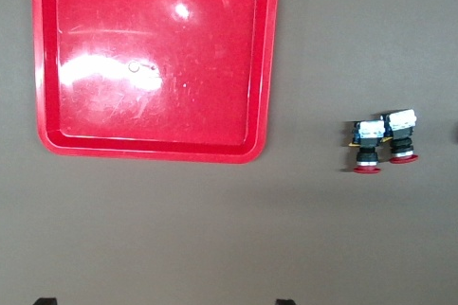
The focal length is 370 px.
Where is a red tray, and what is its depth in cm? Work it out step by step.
Location: (154, 53)
Endpoints: (35, 56), (270, 65)
Apparent span = √((270 − 35)² + (65 − 56)²) = 235 px
Actual span ≈ 33.3 cm
Distance from the camera = focal length × actual span ÷ apparent span = 370 × 33.3 ÷ 235 = 52.4 cm
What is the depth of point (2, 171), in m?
0.585
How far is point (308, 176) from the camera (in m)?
0.574
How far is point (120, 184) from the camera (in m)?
0.584
